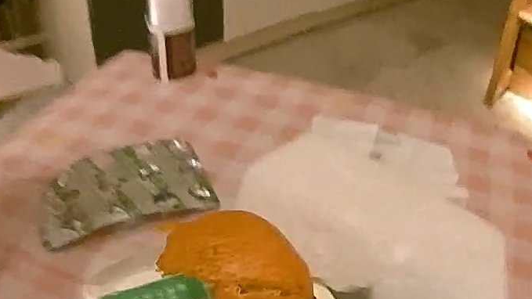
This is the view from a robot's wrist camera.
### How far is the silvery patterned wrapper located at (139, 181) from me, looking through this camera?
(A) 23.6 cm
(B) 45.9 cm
A

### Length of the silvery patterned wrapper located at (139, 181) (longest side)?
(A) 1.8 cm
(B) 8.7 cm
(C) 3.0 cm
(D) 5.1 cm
B

